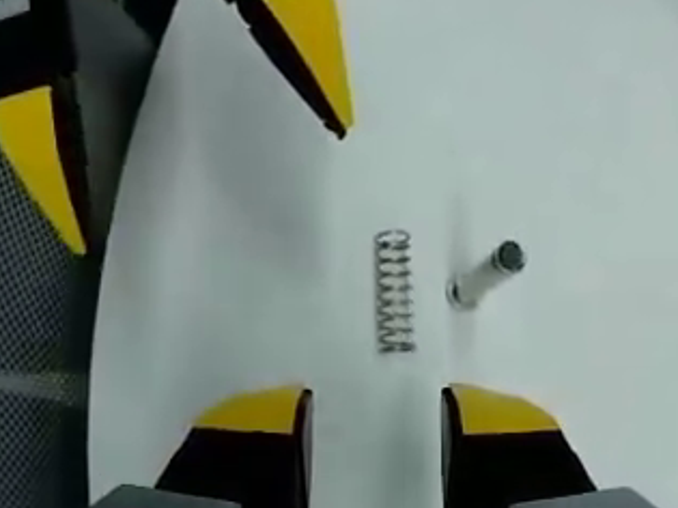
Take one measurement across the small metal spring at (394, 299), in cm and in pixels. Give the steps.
True size ≈ 5.5 cm
Edge pixels: (394, 229), (394, 351)
Size in the image = 351 - 229 = 122 px
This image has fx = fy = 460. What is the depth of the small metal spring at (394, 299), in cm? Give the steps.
Depth = focal length * true size / size in the image = 460 * 5.5 / 122 = 20.7 cm
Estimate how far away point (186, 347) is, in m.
0.18
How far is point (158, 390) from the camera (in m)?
0.17
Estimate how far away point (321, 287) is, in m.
0.20
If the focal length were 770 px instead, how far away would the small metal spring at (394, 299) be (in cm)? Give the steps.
Depth = focal length * true size / size in the image = 770 * 5.5 / 122 = 34.7 cm
